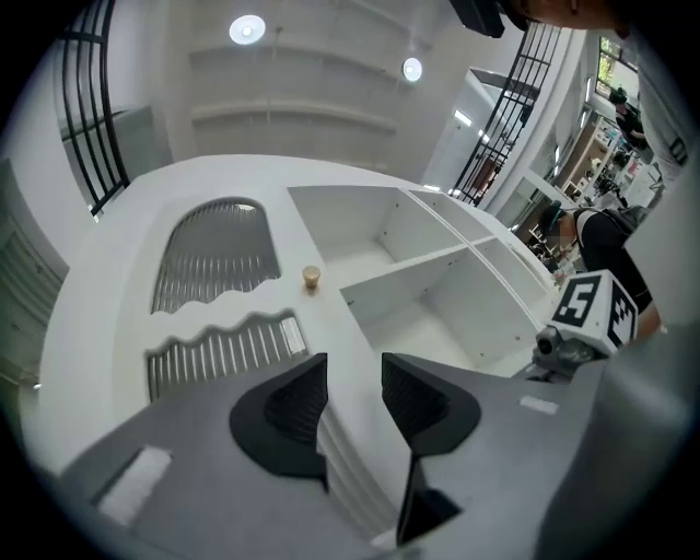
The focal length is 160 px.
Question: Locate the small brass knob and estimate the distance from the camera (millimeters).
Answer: (x=312, y=277), 178 millimetres

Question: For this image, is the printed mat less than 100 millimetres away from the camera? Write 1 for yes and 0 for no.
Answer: I'd need a view that shows the printed mat, and this one doesn't.

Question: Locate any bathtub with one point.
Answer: I don't see any bathtub in this image.

